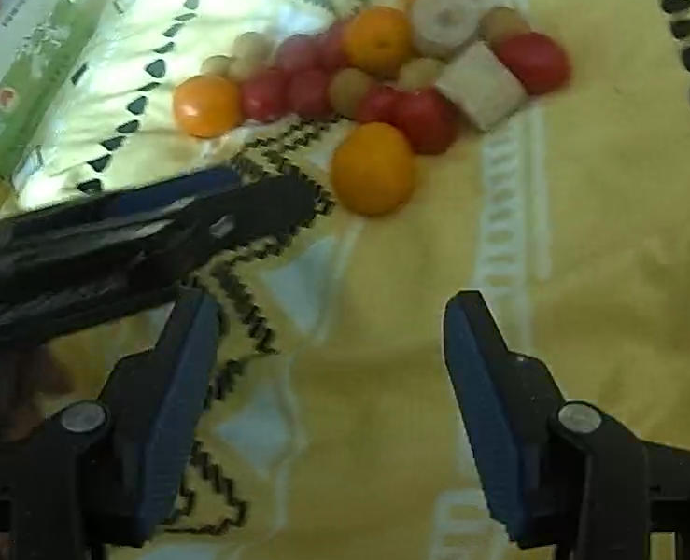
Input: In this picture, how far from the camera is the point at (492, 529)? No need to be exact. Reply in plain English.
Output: The camera sees the point at (492, 529) at a depth of 15 cm.
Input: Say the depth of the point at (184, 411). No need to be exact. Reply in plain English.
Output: By my estimate, the point at (184, 411) is 9 cm from the camera.
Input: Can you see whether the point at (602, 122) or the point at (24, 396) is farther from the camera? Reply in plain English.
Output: Between the point at (602, 122) and the point at (24, 396), the greater distance from the camera belongs to the point at (602, 122).
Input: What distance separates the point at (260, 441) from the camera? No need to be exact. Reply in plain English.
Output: The point at (260, 441) has a depth from the camera of 20 cm.
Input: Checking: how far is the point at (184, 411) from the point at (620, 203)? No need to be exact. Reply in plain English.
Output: The distance from the point at (184, 411) to the point at (620, 203) is 16 cm.
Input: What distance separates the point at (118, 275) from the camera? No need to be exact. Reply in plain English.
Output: The point at (118, 275) lies at roughly 13 cm from the camera.
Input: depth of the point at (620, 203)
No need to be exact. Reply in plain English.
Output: The range from the camera to the point at (620, 203) is 19 cm.
